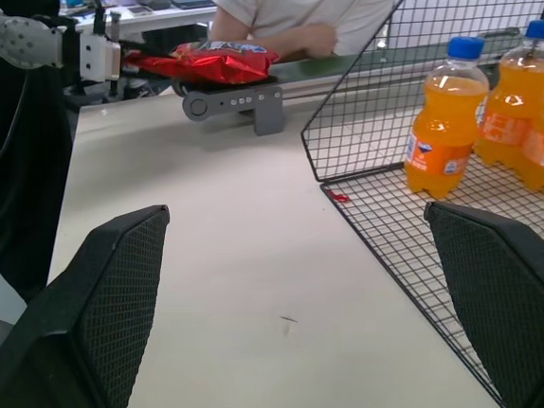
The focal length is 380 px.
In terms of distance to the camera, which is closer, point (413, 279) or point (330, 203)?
point (413, 279)

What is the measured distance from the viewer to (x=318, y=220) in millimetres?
378

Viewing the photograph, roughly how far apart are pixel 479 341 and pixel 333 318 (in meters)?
0.211

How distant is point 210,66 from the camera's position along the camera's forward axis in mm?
465

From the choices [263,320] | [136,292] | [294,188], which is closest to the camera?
[136,292]

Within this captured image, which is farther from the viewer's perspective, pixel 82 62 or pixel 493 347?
pixel 82 62

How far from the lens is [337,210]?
15.33 inches

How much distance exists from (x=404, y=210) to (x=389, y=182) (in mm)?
53

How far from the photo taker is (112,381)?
65 mm

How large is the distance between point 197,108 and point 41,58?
18.6 cm

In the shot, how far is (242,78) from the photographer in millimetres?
481

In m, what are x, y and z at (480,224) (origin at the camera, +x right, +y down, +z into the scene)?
(0.043, 0.004, 0.078)

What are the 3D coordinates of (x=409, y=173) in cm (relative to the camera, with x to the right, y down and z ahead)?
(14.6, -3.2, 39.8)

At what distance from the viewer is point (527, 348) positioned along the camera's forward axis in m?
0.067

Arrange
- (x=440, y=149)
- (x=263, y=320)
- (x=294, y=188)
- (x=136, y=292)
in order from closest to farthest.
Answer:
1. (x=136, y=292)
2. (x=263, y=320)
3. (x=440, y=149)
4. (x=294, y=188)

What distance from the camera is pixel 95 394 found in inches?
2.43

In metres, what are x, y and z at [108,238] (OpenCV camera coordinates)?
(-0.032, 0.007, 0.072)

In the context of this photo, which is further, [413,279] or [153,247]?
[413,279]

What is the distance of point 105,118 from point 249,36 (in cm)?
50.1

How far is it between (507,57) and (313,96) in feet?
0.783

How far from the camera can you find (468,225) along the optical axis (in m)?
0.082

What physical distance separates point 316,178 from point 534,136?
0.736ft

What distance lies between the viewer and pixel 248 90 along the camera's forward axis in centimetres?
49.1
